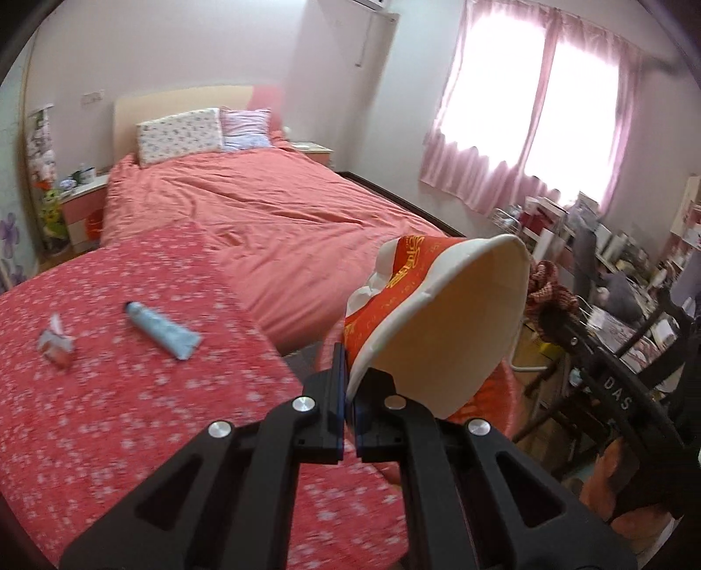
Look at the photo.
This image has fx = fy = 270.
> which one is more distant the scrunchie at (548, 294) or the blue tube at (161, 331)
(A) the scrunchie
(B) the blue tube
B
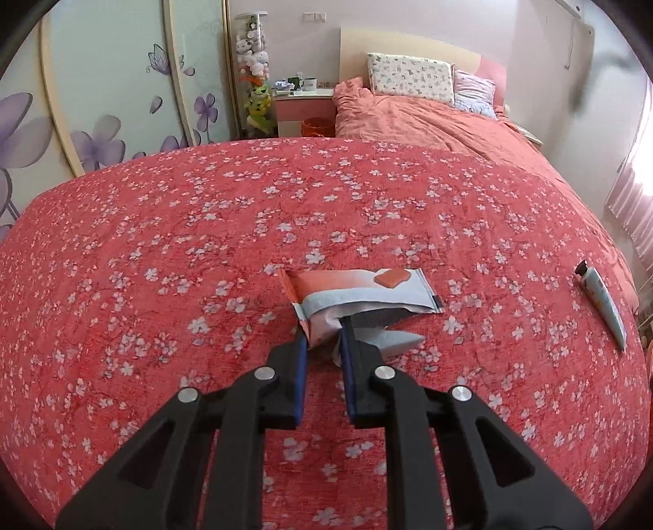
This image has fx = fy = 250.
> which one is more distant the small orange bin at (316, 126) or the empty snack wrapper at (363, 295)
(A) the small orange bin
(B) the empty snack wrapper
A
